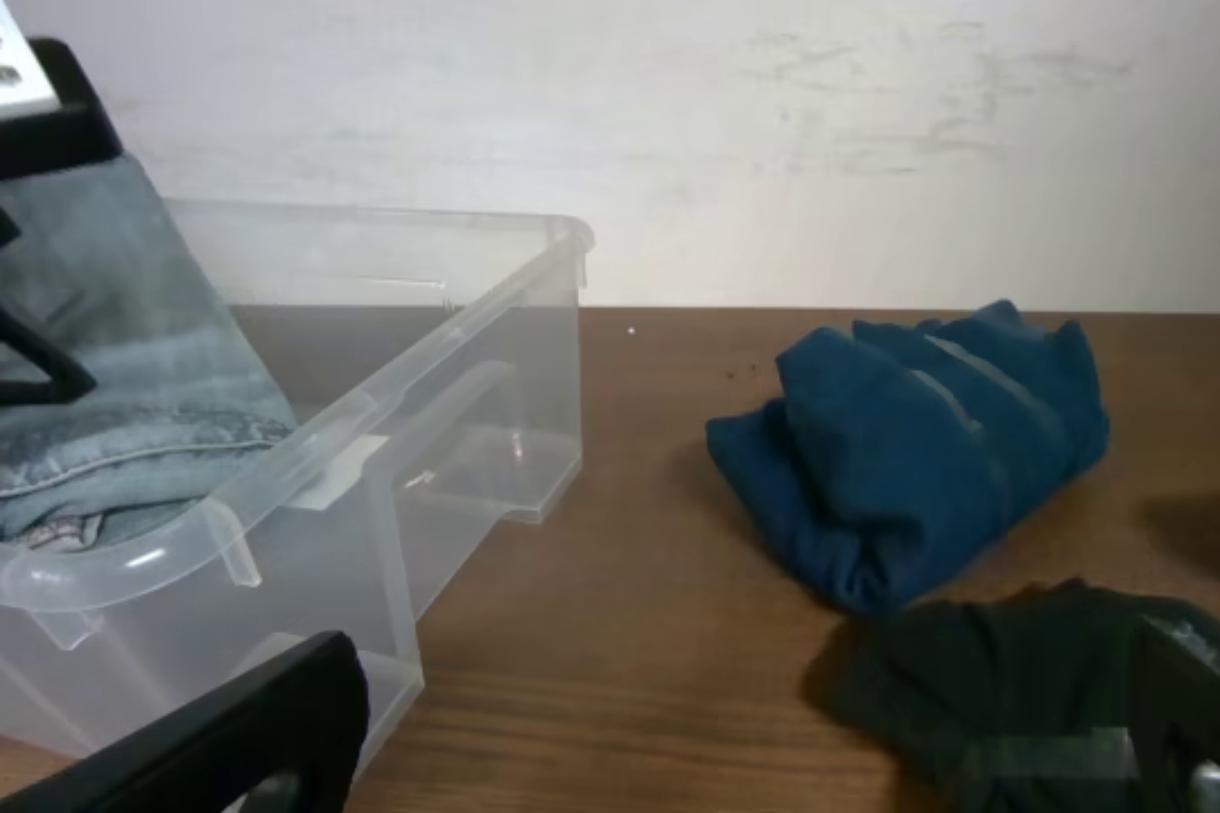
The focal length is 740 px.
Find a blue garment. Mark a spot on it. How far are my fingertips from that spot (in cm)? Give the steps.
Where the fingertips would meet: at (710, 672), depth ≈ 9.5 cm
Blue garment: at (936, 418), depth ≈ 30.5 cm
Ahead = object depth - fingertip depth = 30.5 - 9.5 = 21.0 cm
Right of the fingertips ≈ 9.4 cm
Down from the fingertips ≈ -2.8 cm
Total distance = √(ahead² + right² + down²) = √(21.0² + 9.4² + (-2.8)²) = 23.2 cm
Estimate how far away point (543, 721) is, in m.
0.28
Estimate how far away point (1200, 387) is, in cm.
48.5
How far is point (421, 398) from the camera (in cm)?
27.2
